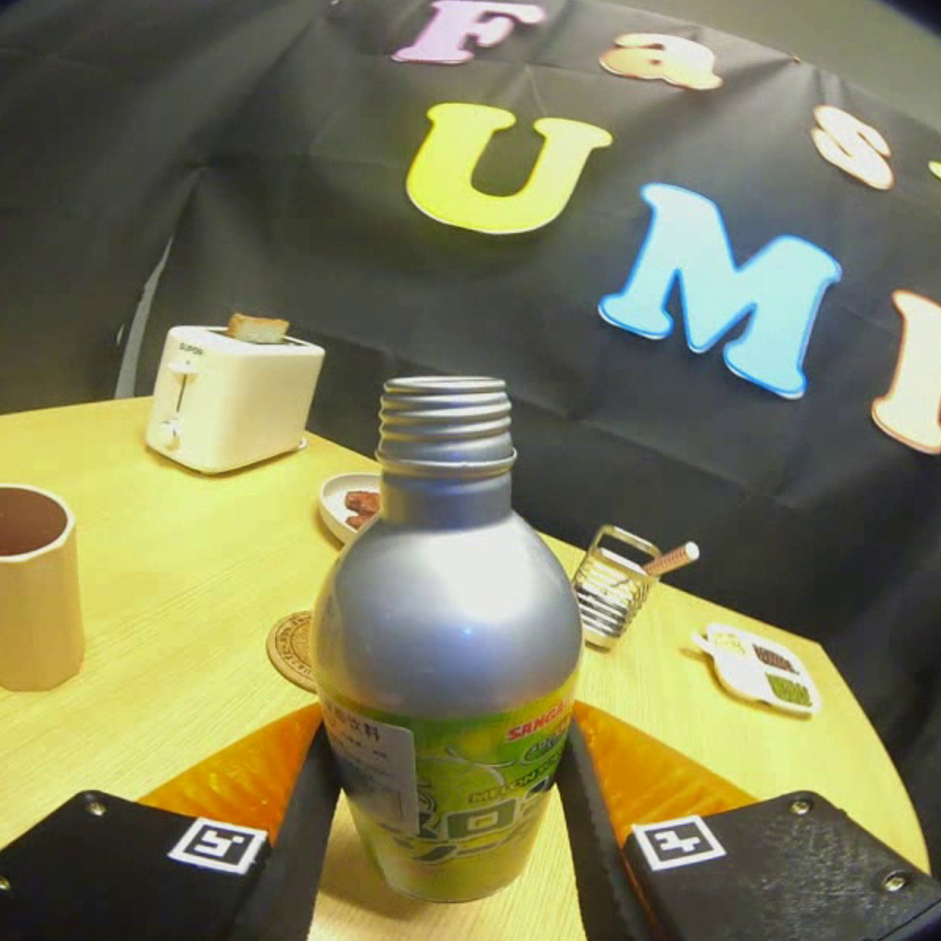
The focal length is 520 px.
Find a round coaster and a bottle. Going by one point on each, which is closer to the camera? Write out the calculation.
Round coaster: at (291, 630), depth ≈ 35.1 cm
Bottle: at (446, 627), depth ≈ 9.2 cm
Comparison: 9.2 < 35.1
Closer: bottle
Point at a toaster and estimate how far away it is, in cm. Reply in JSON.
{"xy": [236, 386], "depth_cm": 52.4}
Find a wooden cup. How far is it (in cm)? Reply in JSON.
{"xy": [13, 590], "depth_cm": 18.9}
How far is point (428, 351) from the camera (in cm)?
77.6
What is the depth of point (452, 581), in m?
0.095
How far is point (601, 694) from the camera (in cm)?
37.9
